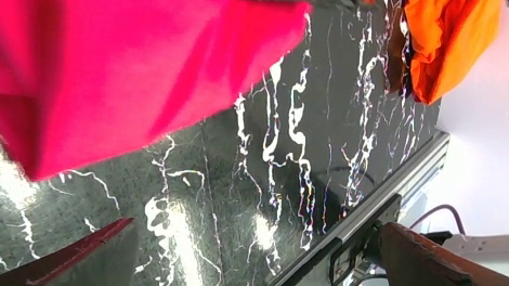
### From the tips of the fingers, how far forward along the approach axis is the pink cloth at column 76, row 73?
Roughly 3.3 inches ahead of the tips.

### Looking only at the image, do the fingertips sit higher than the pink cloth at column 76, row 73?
No.

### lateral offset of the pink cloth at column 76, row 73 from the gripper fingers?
Estimate: 3.5 inches to the left.

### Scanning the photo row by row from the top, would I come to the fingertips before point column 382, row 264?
Yes.

